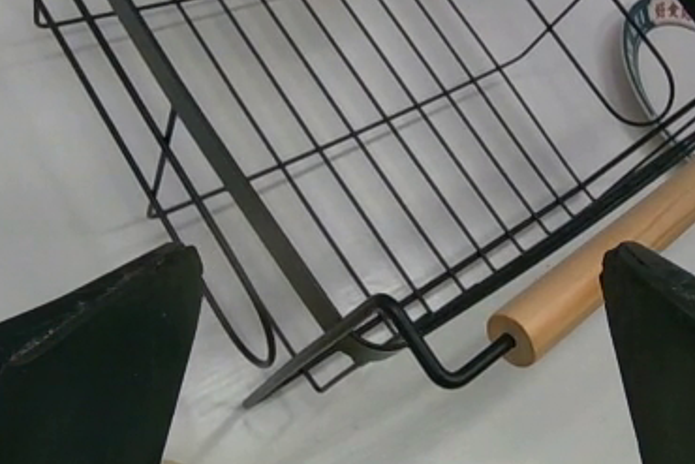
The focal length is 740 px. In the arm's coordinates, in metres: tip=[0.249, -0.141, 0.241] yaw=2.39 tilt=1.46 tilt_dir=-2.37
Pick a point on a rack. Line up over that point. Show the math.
Rack: pixel (376, 121)
Going straight down, the gripper lands at: (194, 457)
Gap right in the picture ≈ 0.080 m
Gap up in the picture ≈ 0.210 m
Picture right, in the arm's axes = (cos(yaw), sin(yaw)) = (cos(2.39), sin(2.39)) = (-0.731, 0.683)
Picture up, in the arm's axes = (-sin(yaw), cos(yaw)) = (-0.683, -0.731)
Move = gap right × picture right + gap up × picture up = 0.080 × (-0.731, 0.683) + 0.210 × (-0.683, -0.731) = (-0.202, -0.099) m
Target = tip + move = (0.249, -0.141) + (-0.202, -0.099) = (0.047, -0.240) m
Length of the move = √((-0.202)² + (-0.099)²) = 0.225 m
Lined up before moving (within 0.02 m)? 0.225 ≥ 0.02, so no
